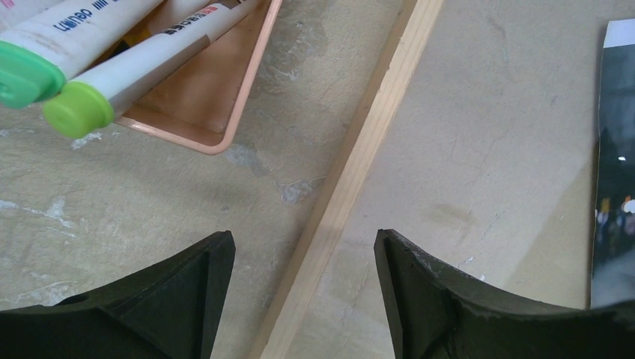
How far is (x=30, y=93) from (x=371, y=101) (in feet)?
0.472

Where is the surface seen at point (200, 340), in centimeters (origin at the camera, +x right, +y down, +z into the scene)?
(-4.2, 5.4, 11.0)

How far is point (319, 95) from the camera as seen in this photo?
179 mm

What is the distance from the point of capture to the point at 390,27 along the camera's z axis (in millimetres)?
183

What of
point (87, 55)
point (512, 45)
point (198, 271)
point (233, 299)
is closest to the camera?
point (87, 55)

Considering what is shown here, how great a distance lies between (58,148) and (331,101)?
5.37 inches

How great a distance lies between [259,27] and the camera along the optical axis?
0.526 ft

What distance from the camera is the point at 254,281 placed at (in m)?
0.188

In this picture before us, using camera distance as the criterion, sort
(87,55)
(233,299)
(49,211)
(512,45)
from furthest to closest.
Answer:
(512,45)
(233,299)
(49,211)
(87,55)

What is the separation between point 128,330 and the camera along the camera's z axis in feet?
0.227

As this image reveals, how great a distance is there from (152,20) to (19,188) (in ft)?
0.360

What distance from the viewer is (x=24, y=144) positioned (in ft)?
0.480

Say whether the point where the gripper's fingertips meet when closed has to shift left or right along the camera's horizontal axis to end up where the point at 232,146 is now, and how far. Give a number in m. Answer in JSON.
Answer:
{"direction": "left", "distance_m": 0.040}

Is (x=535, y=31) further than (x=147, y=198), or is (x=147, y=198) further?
(x=535, y=31)

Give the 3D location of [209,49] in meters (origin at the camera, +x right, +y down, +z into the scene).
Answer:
(-0.056, -0.066, 0.159)

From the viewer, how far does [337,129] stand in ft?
0.608

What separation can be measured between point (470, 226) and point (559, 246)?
0.089 m

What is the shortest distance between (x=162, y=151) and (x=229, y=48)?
62mm

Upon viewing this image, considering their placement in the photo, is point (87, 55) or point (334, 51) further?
point (334, 51)

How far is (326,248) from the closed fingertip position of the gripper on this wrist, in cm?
3.6

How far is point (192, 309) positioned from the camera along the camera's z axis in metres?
0.103

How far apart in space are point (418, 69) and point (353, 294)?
146mm

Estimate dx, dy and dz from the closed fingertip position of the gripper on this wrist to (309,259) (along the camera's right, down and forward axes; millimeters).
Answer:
(1, 18, 32)

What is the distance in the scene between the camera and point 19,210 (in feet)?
0.493

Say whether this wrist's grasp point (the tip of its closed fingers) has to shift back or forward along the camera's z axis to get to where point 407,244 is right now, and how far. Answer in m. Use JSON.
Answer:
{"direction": "back", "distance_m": 0.028}

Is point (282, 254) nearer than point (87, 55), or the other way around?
point (87, 55)

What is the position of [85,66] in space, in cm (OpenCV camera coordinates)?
(-5.4, -2.6, 7.2)
